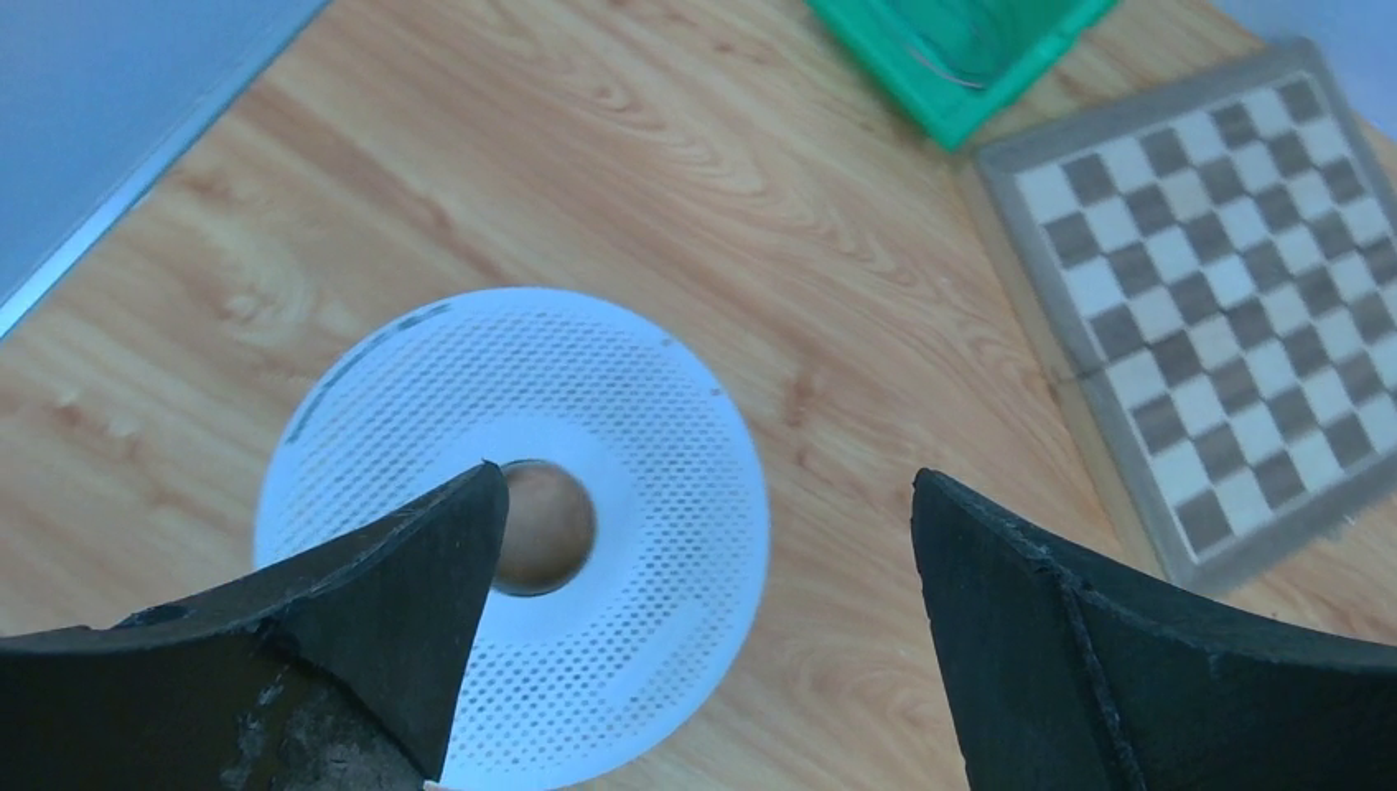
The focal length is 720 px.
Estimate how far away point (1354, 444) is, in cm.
43.1
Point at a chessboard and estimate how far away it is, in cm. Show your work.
Position in the image: (1185, 215)
Opposite edges: (1135, 97), (1330, 530)
Size in the image = √((1330 − 1135)² + (530 − 97)²) = 475 px
Physical size ≈ 28.6 cm
Depth = focal length × physical size ÷ size in the image = 720 × 28.6 ÷ 475 = 43.4 cm
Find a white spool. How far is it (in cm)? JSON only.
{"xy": [511, 374], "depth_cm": 29.2}
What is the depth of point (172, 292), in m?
0.33
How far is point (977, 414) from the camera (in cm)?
40.8
